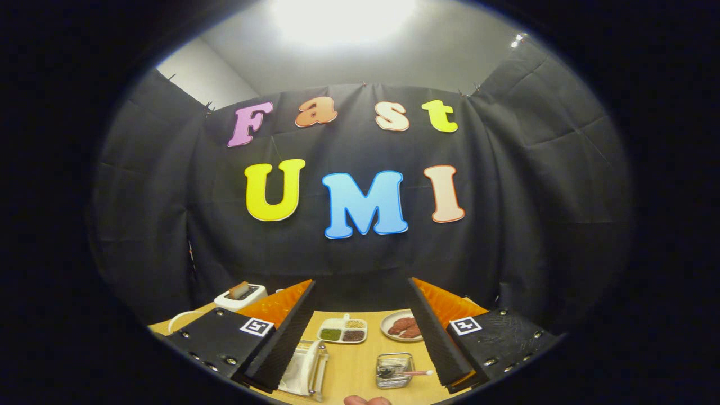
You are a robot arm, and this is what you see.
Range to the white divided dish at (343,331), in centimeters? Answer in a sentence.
Along the camera's viewing axis, the white divided dish at (343,331) is 48.3 cm out.
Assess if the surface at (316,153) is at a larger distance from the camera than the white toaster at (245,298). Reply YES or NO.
YES
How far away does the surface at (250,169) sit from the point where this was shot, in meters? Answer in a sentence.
The z-distance from the camera to the surface at (250,169) is 0.747 m.
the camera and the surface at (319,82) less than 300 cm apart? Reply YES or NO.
YES
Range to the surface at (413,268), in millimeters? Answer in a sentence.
The camera sees the surface at (413,268) at a depth of 742 mm.
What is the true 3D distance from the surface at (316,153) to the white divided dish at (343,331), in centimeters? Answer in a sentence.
The 3D distance between the surface at (316,153) and the white divided dish at (343,331) comes to 82.9 cm.
